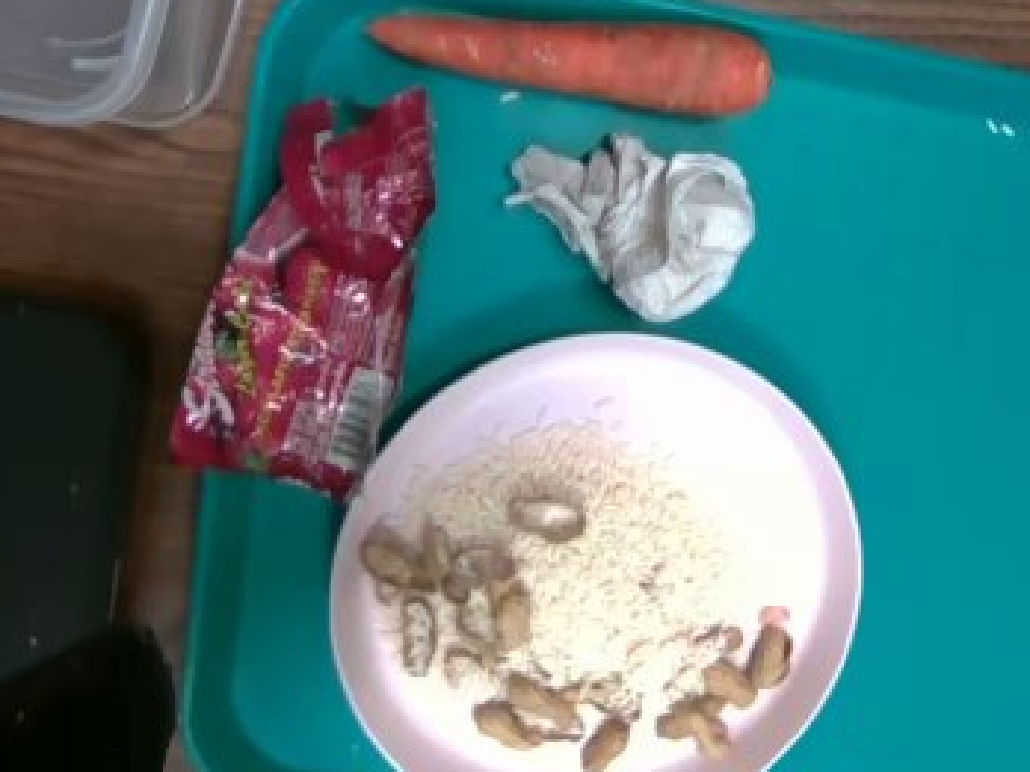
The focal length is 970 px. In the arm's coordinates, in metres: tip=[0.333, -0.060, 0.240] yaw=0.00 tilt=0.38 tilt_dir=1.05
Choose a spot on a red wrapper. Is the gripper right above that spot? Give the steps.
Red wrapper: pixel (294, 374)
Going straight down, the gripper lands at: (486, 345)
Error right in the picture ≈ -0.061 m
Error up in the picture ≈ -0.005 m
Picture right, in the arm's axes = (cos(yaw), sin(yaw)) = (cos(0.00), sin(0.00)) = (1.000, 0.000)
Picture up, in the arm's axes = (-sin(yaw), cos(yaw)) = (0.000, 1.000)
Move = error right × picture right + error up × picture up = -0.061 × (1.000, 0.000) + (-0.005) × (0.000, 1.000) = (-0.061, -0.005) m
New position = tip + move = (0.333, -0.060) + (-0.061, -0.005) = (0.272, -0.065) m
Distance to move = √((-0.061)² + (-0.005)²) = 0.061 m
Lined up (within 0.02 m)? 0.061 ≥ 0.02, so no
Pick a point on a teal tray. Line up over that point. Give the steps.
Teal tray: pixel (960, 175)
Going straight down, the gripper lands at: (486, 345)
Error right in the picture ≈ 0.175 m
Error up in the picture ≈ 0.061 m
Picture right, in the arm's axes = (cos(yaw), sin(yaw)) = (cos(0.00), sin(0.00)) = (1.000, 0.000)
Picture up, in the arm's axes = (-sin(yaw), cos(yaw)) = (0.000, 1.000)
Move = error right × picture right + error up × picture up = 0.175 × (1.000, 0.000) + 0.061 × (0.000, 1.000) = (0.175, 0.061) m
New position = tip + move = (0.333, -0.060) + (0.175, 0.061) = (0.508, 0.001) m
Distance to move = √(0.175² + 0.061²) = 0.185 m
Lined up before moving (within 0.02 m)? 0.185 ≥ 0.02, so no
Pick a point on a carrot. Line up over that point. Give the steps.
Carrot: pixel (691, 69)
Going straight down, the gripper lands at: (486, 345)
Error right in the picture ≈ 0.063 m
Error up in the picture ≈ 0.092 m
Picture right, in the arm's axes = (cos(yaw), sin(yaw)) = (cos(0.00), sin(0.00)) = (1.000, 0.000)
Picture up, in the arm's axes = (-sin(yaw), cos(yaw)) = (0.000, 1.000)
Move = error right × picture right + error up × picture up = 0.063 × (1.000, 0.000) + 0.092 × (0.000, 1.000) = (0.063, 0.092) m
New position = tip + move = (0.333, -0.060) + (0.063, 0.092) = (0.396, 0.032) m
Distance to move = √(0.063² + 0.092²) = 0.112 m
Lined up before moving (within 0.02 m)? 0.112 ≥ 0.02, so no
